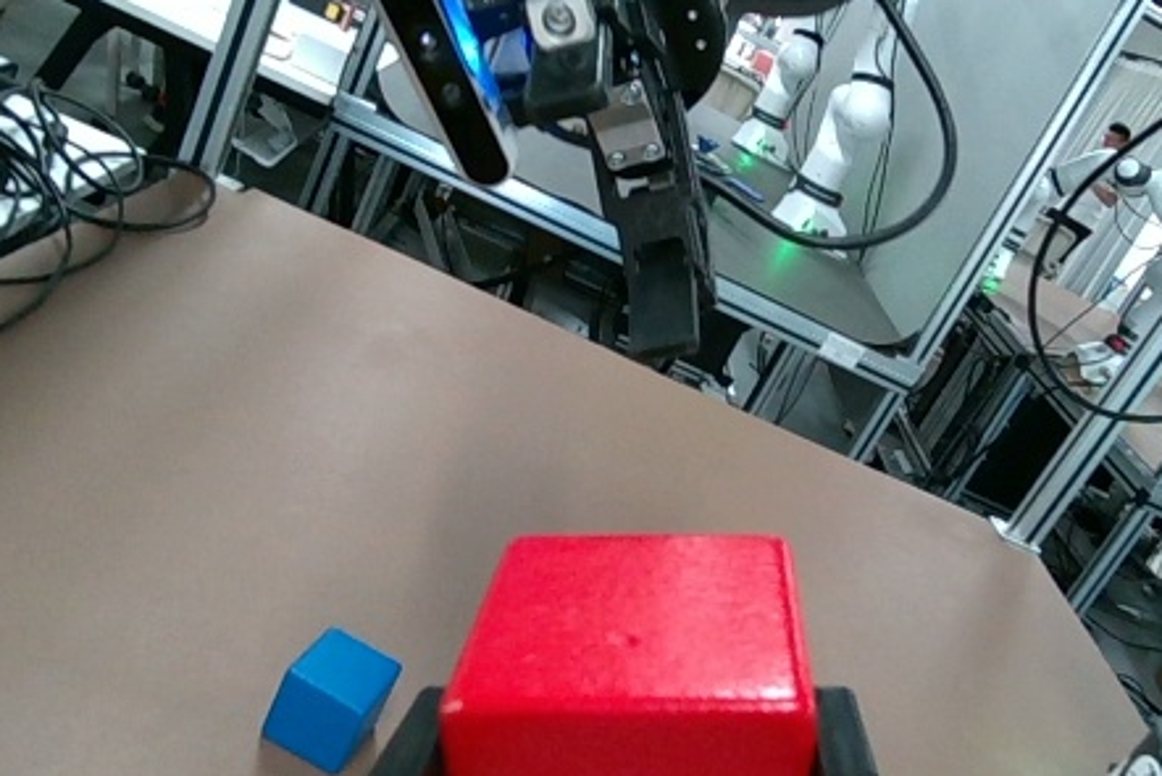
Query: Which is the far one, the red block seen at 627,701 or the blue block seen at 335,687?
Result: the blue block
